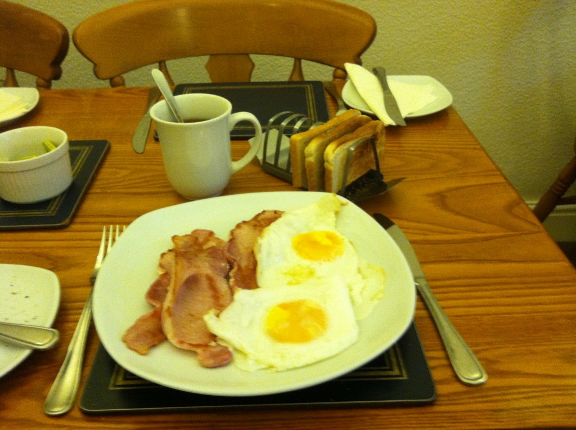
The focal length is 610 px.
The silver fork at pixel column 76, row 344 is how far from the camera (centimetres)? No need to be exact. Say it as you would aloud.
Fifty centimetres.
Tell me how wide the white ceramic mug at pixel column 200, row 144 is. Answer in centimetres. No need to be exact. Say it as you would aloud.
Eleven centimetres.
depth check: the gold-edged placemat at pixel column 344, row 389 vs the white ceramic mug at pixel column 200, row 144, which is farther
The white ceramic mug.
